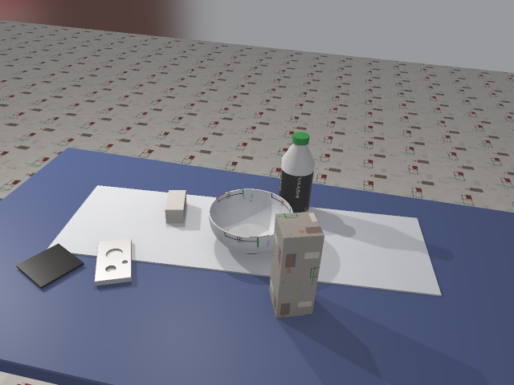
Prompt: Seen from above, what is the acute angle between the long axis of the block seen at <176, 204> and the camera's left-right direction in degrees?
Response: 87 deg.

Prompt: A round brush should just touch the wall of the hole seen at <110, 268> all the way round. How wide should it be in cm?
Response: 1.6 centimeters.

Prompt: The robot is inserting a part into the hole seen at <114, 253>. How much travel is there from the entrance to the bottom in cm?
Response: 0.3 centimeters.

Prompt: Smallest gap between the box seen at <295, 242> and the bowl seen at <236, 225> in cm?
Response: 5.5 centimeters.

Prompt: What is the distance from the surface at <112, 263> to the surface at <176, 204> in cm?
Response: 16.5 centimeters.

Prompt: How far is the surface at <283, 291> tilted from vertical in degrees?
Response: 0 deg.

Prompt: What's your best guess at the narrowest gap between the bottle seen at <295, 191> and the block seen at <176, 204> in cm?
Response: 18.0 centimeters.

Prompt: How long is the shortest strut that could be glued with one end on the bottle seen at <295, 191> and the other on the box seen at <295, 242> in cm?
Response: 18.0 centimeters.

